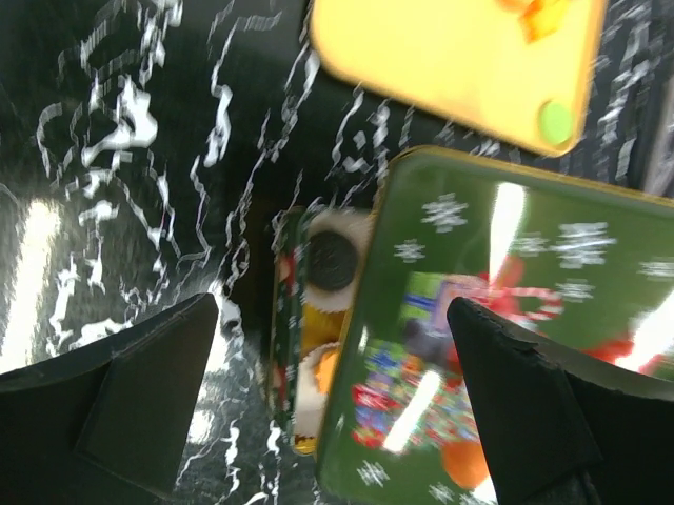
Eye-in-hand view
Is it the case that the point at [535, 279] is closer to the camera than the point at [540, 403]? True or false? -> False.
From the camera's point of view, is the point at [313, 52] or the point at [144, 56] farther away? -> The point at [313, 52].
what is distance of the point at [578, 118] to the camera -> Around 42.9 centimetres.
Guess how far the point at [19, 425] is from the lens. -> Around 5.8 centimetres.
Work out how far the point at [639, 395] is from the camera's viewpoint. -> Around 6.5 centimetres.
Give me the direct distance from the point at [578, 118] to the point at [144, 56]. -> Around 41.3 centimetres.
